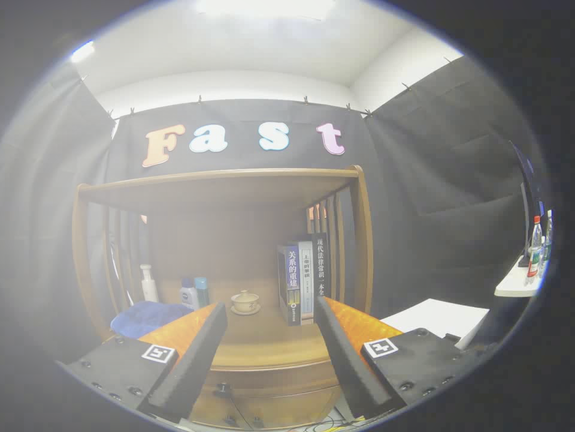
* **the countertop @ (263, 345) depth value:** 35.8cm
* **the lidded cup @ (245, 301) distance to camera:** 53.9cm
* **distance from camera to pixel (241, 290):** 63.6cm
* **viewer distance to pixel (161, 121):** 100.7cm
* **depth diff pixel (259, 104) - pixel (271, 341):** 82.5cm
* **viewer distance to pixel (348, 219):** 105.7cm
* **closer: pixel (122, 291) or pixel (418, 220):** pixel (122, 291)
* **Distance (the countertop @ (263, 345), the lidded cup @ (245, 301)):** 20.2cm
